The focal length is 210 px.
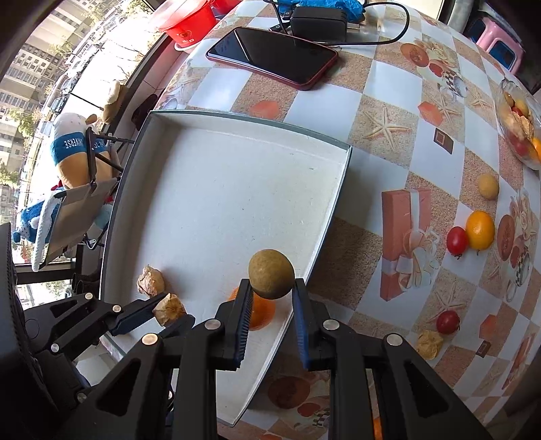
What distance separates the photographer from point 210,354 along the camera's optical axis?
0.06 metres

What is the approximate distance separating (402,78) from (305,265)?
0.721ft

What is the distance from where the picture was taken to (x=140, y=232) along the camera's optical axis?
198 mm

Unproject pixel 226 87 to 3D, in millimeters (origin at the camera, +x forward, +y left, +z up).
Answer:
(188, 52, 160)

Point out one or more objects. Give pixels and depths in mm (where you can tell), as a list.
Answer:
- yellow tomato (479, 229)
- round brown fruit (271, 273): 103 mm
- glass fruit bowl (519, 132)
- husked fruit (428, 343): 125 mm
- pale round fruit (488, 185)
- orange (262, 312): 141 mm

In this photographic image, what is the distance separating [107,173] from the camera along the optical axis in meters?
0.52

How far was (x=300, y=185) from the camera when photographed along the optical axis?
0.539 feet

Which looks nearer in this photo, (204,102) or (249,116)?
(249,116)

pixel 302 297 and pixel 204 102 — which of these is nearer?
pixel 302 297

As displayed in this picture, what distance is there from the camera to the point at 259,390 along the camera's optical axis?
16.9 cm

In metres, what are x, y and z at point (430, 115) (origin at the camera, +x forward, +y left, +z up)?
(0.138, -0.156, 0.114)

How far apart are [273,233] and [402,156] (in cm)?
13.1

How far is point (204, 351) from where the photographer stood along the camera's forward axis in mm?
63

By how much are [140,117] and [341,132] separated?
3.689ft

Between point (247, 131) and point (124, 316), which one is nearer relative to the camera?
point (124, 316)

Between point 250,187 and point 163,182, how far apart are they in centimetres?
9.8

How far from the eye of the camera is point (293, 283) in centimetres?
11.1

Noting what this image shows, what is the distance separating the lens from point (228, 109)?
0.18m
